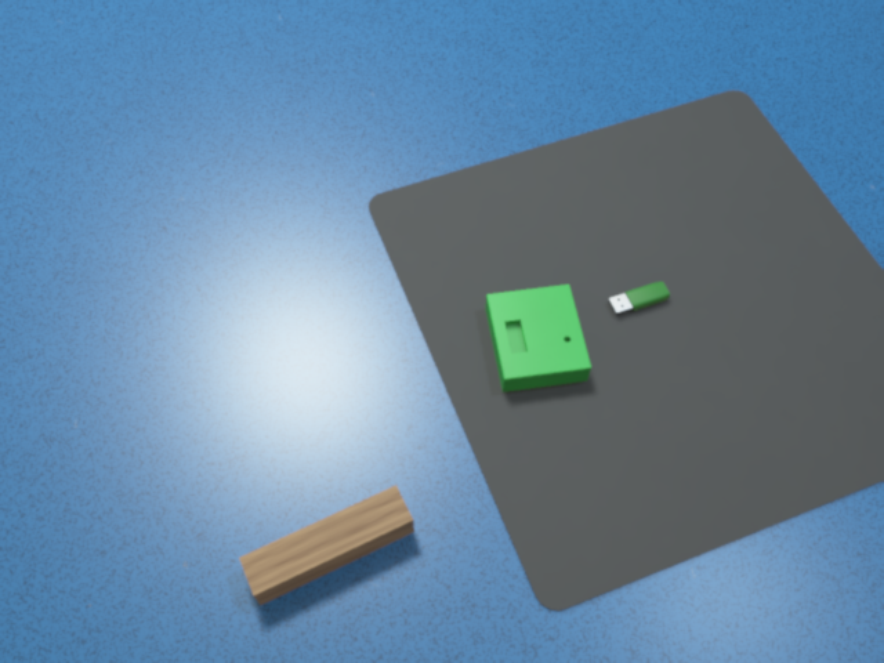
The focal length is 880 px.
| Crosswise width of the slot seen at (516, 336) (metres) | 0.011 |
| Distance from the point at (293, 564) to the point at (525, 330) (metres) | 0.201 |
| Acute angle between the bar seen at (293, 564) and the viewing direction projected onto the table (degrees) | 63 |
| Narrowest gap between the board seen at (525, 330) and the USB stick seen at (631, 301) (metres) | 0.027 |
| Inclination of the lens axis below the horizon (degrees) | 60 |
